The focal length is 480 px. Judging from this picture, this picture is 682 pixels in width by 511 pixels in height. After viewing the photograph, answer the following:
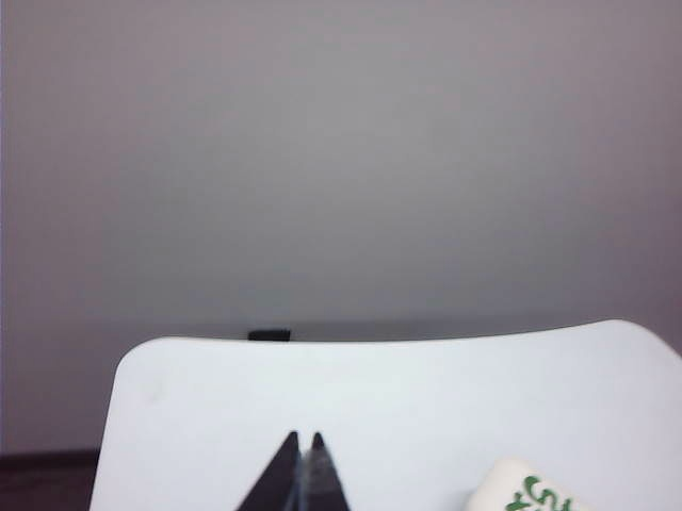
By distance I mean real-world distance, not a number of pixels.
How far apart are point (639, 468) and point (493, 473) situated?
0.659 feet

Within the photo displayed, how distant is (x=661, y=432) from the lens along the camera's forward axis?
53.7cm

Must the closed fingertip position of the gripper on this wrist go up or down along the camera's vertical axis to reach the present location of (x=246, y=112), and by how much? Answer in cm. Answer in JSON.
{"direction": "up", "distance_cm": 25.2}

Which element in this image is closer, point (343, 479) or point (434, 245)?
point (343, 479)

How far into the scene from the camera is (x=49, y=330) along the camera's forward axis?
899mm

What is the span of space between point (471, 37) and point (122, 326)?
788mm

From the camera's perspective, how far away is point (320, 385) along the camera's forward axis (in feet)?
1.73

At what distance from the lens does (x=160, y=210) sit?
0.79 metres

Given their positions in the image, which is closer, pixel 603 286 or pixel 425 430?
pixel 425 430

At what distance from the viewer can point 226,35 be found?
651 mm

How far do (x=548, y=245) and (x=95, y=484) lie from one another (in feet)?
2.83

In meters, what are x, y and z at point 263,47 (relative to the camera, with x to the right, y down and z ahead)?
(-0.119, -0.289, 0.669)

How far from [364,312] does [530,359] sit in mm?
439

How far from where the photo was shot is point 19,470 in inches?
43.94

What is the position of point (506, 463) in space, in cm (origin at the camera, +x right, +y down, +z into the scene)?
(13.1, 17.3, 40.6)

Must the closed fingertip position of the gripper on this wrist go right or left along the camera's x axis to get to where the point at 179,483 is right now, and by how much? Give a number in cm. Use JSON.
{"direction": "left", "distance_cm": 13.4}

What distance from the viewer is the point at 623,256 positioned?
3.329 feet

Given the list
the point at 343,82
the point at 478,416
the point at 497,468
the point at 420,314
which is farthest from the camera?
the point at 420,314

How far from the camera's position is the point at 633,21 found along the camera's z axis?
29.11 inches

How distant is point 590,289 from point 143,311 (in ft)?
3.03

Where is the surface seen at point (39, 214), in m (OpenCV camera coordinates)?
(-0.482, -0.066, 0.756)

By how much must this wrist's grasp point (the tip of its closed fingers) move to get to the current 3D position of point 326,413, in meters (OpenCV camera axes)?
(-0.015, 0.122, 0.399)

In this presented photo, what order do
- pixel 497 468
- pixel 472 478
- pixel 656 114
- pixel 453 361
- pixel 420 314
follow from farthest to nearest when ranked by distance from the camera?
pixel 420 314 → pixel 656 114 → pixel 453 361 → pixel 472 478 → pixel 497 468

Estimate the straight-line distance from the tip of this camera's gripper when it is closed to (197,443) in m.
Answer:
0.40

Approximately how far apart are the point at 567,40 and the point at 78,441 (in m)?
1.25

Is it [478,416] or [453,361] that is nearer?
[478,416]

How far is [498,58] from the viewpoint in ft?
2.42
